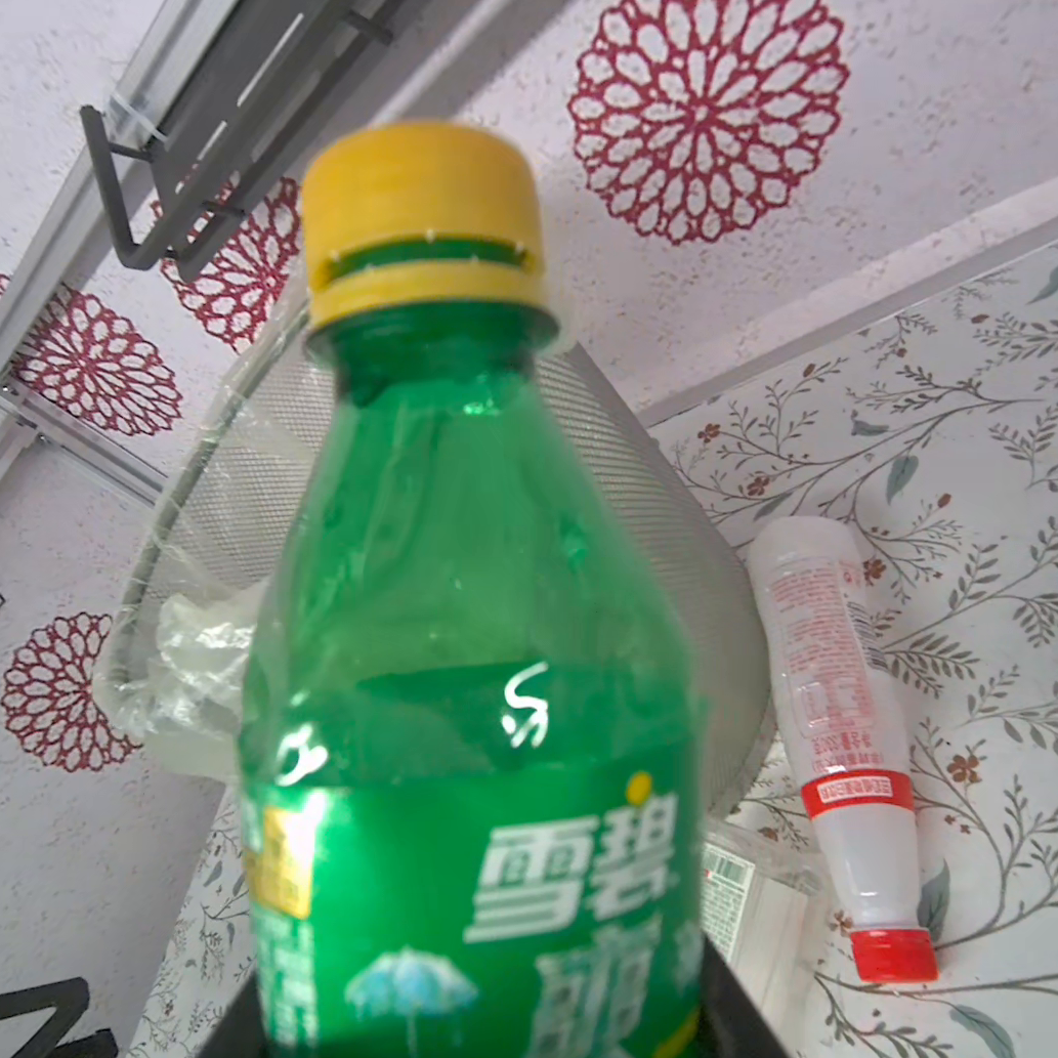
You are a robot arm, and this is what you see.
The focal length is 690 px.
**Question:** If the image is revealed gradually from the bottom up, which of the cap at 417,182 or the green bottle at 404,921 appears last?
A) the green bottle
B) the cap
**Answer:** B

**Question:** Which has less clearance from the photo's bottom edge, the cap at 417,182 or the green bottle at 404,921?
A) the green bottle
B) the cap
**Answer:** A

